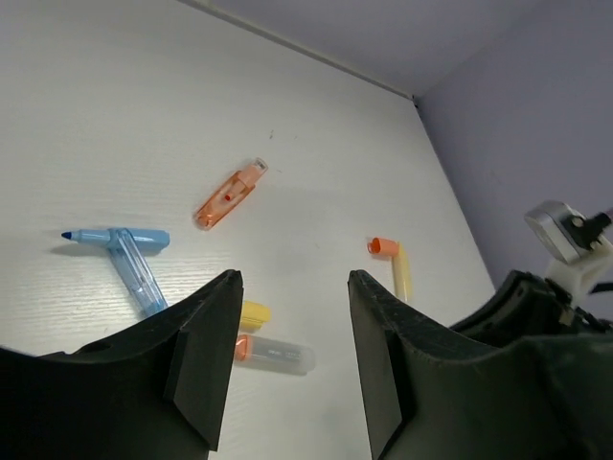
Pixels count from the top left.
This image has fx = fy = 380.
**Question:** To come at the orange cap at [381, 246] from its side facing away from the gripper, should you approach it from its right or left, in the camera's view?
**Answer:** Right.

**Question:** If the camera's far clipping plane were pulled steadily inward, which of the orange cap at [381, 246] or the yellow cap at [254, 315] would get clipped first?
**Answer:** The orange cap.

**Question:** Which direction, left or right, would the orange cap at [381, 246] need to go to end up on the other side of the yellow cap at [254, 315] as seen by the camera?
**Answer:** Left.

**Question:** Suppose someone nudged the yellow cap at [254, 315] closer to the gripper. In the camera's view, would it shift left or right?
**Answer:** Right.

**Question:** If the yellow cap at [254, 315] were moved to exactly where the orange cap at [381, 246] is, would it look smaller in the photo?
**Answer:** Yes.

